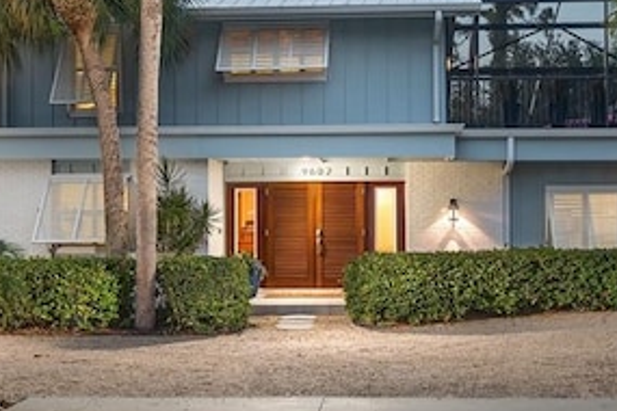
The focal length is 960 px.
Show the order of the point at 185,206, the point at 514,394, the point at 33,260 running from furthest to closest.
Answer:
1. the point at 185,206
2. the point at 33,260
3. the point at 514,394

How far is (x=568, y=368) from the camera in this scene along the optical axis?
9.68 metres

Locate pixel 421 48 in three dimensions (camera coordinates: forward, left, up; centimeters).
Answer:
(1605, -190, 264)

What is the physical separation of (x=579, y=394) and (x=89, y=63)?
8.98 metres

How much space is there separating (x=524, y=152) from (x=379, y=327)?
4.47 metres

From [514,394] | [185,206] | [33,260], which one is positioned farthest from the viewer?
[185,206]

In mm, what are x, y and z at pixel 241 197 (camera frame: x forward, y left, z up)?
(18256, 1255, 152)

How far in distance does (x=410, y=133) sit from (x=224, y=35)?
3655mm

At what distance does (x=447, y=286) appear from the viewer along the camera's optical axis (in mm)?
13540

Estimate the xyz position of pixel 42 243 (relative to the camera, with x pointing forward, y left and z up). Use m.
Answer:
(17.01, 4.61, -0.64)

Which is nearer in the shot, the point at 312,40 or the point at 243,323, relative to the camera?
the point at 243,323

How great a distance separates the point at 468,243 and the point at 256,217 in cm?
398

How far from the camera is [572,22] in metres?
16.4

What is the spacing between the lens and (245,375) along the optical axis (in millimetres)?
9623

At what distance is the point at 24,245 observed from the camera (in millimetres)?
17292

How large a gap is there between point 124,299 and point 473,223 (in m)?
6.93

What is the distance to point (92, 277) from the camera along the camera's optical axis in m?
12.8

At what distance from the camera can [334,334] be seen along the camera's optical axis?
504 inches

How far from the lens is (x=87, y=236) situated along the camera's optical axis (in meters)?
16.8

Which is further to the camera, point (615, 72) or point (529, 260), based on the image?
point (615, 72)

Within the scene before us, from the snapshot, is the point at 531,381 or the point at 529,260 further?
the point at 529,260

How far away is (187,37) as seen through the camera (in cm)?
1631

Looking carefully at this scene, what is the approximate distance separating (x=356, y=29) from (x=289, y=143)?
230 centimetres
